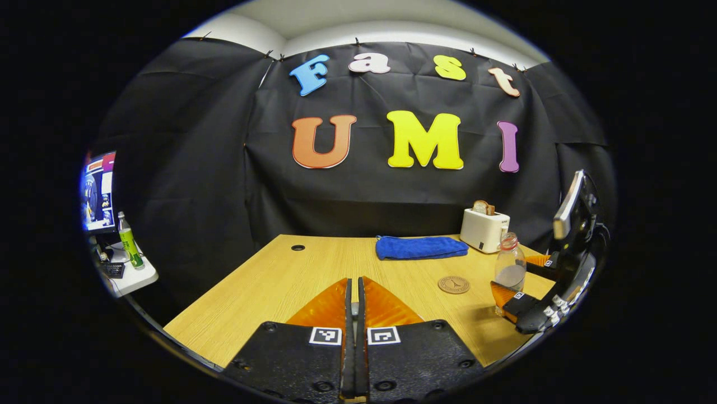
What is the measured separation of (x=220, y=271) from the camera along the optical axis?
2.020 feet

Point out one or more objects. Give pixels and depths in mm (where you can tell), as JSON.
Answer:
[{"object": "wooden table", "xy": [269, 286], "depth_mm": 367}, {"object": "round brown coaster", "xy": [453, 285], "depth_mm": 370}, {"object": "white toaster", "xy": [484, 230], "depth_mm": 521}, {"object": "green bottle", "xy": [127, 240]}, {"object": "folded blue towel", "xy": [421, 247], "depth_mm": 576}]

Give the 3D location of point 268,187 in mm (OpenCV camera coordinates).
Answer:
(-422, -103, 790)

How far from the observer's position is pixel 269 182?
77.8 centimetres

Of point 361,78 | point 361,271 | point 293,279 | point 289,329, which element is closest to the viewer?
point 289,329

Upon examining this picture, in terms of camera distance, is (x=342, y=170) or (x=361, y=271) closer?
(x=361, y=271)

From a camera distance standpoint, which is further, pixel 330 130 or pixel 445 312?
pixel 330 130

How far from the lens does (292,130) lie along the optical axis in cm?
76.2

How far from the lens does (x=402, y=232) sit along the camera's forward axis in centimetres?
74.8

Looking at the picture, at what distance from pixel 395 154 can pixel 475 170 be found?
0.377 meters

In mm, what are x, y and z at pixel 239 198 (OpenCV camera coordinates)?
(-564, -42, 736)

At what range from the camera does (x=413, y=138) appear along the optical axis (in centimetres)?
69.1

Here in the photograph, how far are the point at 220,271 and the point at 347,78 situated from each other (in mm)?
1274

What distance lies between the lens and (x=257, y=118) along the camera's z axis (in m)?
0.743

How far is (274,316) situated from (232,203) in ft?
2.167

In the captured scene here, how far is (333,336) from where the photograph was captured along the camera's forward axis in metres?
0.063

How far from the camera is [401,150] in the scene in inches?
27.71

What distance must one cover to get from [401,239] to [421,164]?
0.364 m
